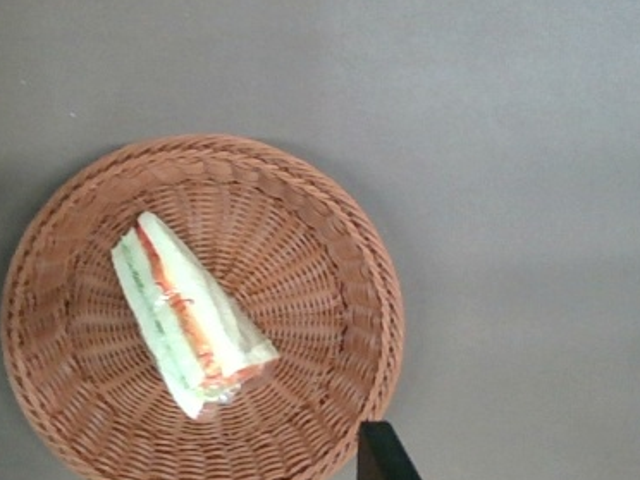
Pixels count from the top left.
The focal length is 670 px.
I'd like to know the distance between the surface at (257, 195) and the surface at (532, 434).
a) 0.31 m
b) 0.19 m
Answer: a) 0.31 m
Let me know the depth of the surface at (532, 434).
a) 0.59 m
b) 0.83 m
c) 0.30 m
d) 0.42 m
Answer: a) 0.59 m
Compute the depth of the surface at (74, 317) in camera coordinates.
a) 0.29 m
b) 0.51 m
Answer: b) 0.51 m
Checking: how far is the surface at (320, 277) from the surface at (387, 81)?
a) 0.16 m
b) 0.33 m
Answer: a) 0.16 m
